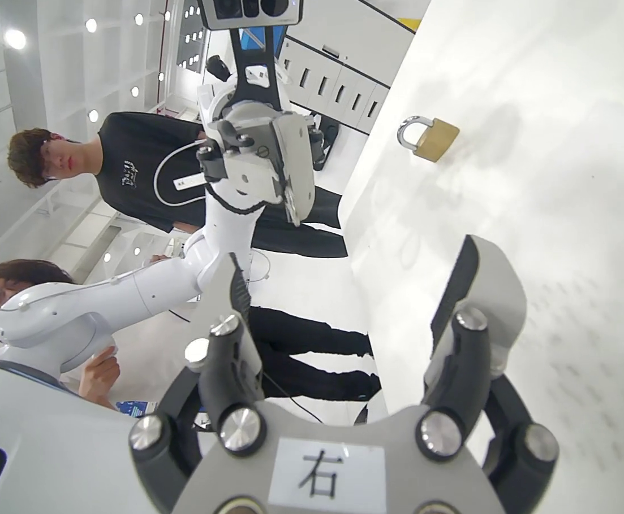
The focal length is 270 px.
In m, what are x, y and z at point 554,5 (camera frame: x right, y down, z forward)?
(0.197, -0.206, 0.186)

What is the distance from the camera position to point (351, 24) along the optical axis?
1.452 m

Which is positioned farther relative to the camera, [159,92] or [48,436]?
[159,92]

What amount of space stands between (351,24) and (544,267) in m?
1.846

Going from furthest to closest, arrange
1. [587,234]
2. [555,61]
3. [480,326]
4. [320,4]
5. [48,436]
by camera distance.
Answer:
1. [320,4]
2. [48,436]
3. [555,61]
4. [587,234]
5. [480,326]

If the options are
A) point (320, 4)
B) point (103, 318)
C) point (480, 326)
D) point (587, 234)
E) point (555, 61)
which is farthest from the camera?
point (320, 4)

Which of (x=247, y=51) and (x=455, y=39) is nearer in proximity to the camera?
(x=247, y=51)

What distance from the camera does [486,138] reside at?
23.8 cm

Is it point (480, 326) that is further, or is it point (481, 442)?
point (481, 442)

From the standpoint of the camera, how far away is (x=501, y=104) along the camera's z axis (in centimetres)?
22.7

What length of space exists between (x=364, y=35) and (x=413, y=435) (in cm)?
195.6

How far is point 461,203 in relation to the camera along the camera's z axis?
254 mm

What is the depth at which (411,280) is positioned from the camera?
1.014 feet

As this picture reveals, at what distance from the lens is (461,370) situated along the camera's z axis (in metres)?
0.068

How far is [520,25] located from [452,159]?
129 millimetres

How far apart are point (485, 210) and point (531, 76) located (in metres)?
0.115

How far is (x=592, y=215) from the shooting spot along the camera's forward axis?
14.7 centimetres

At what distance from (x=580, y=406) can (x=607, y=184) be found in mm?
129

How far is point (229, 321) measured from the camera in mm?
92

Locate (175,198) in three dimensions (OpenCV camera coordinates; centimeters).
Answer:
(-49.8, -21.5, 101.2)

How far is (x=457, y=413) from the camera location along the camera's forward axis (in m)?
0.062

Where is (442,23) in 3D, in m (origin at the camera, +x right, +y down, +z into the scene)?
(0.177, -0.319, 0.340)

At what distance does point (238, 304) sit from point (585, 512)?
0.686 feet
